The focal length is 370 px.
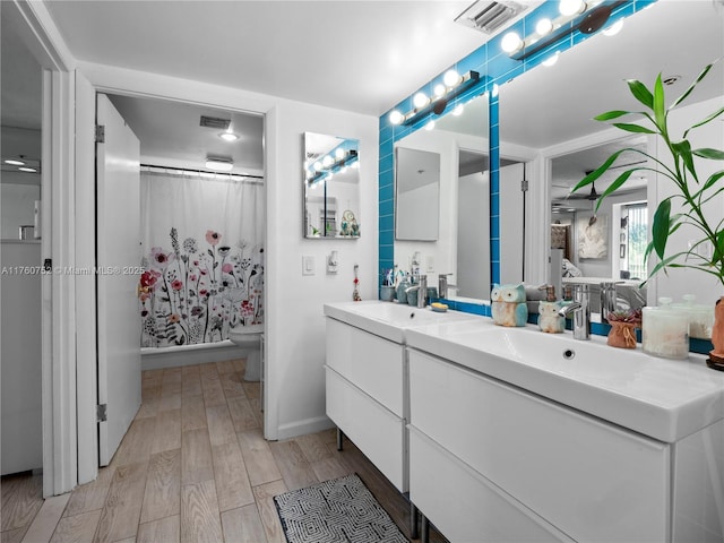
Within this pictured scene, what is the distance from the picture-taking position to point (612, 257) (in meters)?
1.34

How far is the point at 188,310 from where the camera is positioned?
12.6ft

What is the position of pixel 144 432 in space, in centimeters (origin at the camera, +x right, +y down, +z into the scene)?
(-144, 106, 244)

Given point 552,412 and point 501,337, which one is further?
point 501,337

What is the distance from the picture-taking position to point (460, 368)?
121cm

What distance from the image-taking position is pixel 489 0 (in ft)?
4.73

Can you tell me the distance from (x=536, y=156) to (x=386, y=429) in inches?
53.7

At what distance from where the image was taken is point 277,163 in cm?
233

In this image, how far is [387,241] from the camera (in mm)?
2594

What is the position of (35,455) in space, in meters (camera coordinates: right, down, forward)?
(-1.73, 0.98, 1.96)

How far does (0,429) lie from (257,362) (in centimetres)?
182

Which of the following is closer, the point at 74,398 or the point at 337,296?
the point at 74,398

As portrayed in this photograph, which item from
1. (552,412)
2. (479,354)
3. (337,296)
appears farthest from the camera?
(337,296)

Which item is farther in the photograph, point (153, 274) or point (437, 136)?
point (153, 274)

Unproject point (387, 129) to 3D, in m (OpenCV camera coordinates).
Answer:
(0.18, -0.99, 2.58)

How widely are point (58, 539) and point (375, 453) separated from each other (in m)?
1.35

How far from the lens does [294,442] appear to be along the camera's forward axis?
2.33m

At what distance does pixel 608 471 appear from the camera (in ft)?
2.59

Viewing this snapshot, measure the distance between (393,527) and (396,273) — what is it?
1407mm

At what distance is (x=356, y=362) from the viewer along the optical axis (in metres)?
1.87

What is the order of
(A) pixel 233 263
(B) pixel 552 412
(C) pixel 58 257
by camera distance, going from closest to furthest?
(B) pixel 552 412
(C) pixel 58 257
(A) pixel 233 263

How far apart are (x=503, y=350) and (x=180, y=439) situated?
2091 mm

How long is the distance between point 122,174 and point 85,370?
1197mm
